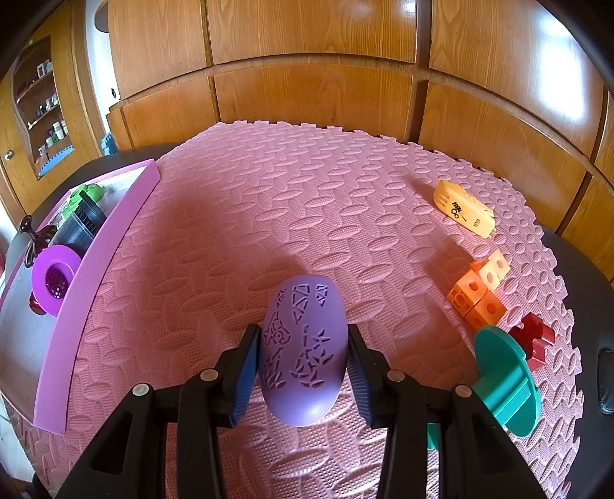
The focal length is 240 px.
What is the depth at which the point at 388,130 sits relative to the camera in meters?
0.321

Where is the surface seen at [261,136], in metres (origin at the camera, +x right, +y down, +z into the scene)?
(-0.063, -0.203, 0.320)

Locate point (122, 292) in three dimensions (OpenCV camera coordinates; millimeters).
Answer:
(-138, 19, 143)

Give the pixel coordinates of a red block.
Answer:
(533, 337)

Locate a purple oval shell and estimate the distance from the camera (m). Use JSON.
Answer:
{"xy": [303, 357], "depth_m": 0.092}

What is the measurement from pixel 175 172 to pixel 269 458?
31.4 centimetres

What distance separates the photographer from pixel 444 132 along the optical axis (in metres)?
0.281

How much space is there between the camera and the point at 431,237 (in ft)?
0.583

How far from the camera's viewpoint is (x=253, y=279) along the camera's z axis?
0.501 ft

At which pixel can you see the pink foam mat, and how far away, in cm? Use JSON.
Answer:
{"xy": [268, 192], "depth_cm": 21.6}

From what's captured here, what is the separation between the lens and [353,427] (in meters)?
0.095

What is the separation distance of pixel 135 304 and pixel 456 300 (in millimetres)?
221

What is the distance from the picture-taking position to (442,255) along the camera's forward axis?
0.539 feet

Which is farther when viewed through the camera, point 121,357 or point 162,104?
point 162,104

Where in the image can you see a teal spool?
[502, 380]

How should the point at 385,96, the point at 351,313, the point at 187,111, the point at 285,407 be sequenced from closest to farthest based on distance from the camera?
the point at 285,407 < the point at 351,313 < the point at 385,96 < the point at 187,111

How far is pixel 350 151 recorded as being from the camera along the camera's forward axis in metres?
0.277

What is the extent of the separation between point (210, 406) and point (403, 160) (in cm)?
32.0

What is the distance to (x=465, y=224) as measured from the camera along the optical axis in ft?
0.597

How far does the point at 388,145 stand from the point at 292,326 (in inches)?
12.49
